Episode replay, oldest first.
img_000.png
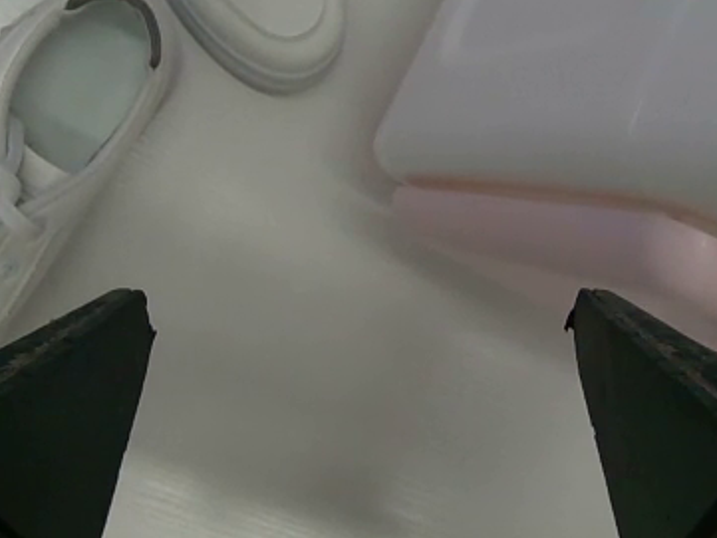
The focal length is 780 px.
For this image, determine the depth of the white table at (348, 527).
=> 46.3 cm
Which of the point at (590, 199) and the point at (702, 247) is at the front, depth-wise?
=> the point at (702, 247)
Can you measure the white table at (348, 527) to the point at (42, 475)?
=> 37.5 cm
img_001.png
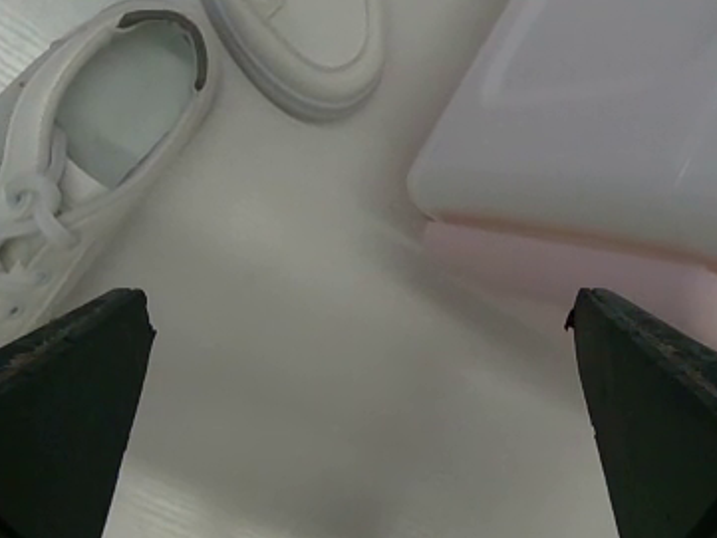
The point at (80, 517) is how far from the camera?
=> 12.2 cm
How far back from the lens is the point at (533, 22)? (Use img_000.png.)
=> 26.8 cm
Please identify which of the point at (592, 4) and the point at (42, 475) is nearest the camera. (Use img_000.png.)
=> the point at (42, 475)
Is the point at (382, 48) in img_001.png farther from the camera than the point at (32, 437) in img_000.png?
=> yes
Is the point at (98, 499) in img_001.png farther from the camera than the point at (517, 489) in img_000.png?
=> no
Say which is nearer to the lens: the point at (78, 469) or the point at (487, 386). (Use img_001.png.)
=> the point at (78, 469)
